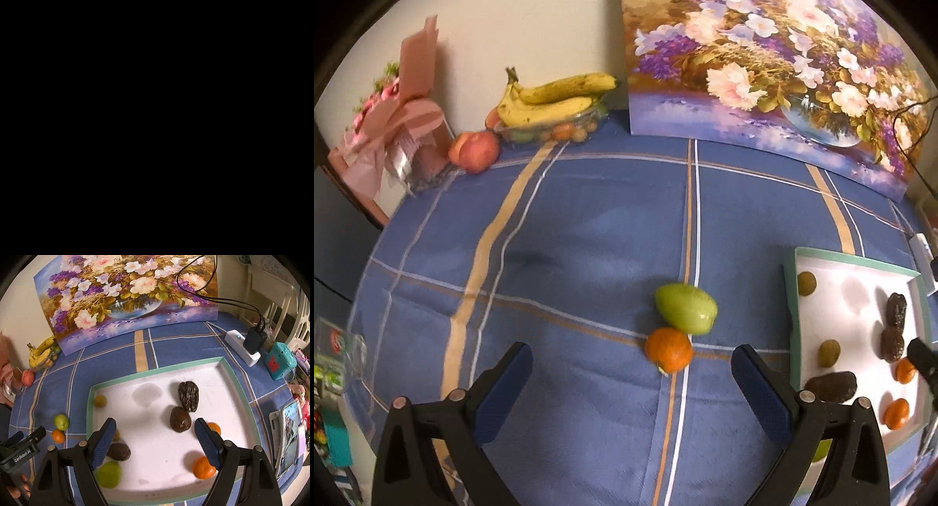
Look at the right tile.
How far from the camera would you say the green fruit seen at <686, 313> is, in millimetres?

I'd estimate 170 millimetres.

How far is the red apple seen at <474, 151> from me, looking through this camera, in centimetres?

Around 29.2 centimetres.

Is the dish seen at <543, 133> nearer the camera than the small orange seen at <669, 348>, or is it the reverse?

Pretty sure it's the small orange.

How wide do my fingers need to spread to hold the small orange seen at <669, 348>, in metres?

Close to 0.035 metres.

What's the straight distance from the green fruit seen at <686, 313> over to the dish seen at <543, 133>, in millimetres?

Best guess: 352 millimetres.

